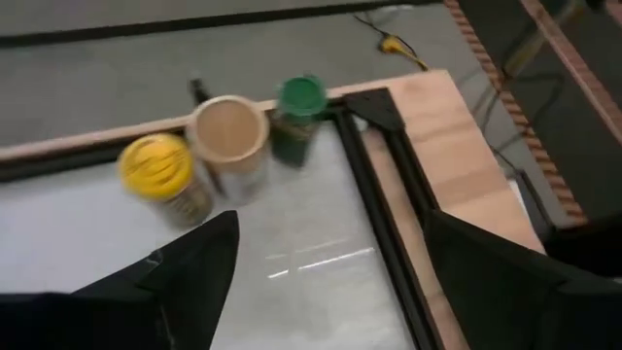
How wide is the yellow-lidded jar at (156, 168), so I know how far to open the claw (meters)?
Roughly 0.044 meters.

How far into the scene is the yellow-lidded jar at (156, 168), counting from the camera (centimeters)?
I'd say 23.5 centimeters.

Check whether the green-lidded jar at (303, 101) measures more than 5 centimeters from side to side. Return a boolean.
False

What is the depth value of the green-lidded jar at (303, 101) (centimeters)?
26.8 centimeters.

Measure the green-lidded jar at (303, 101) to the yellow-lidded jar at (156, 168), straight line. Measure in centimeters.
approx 12.8 centimeters

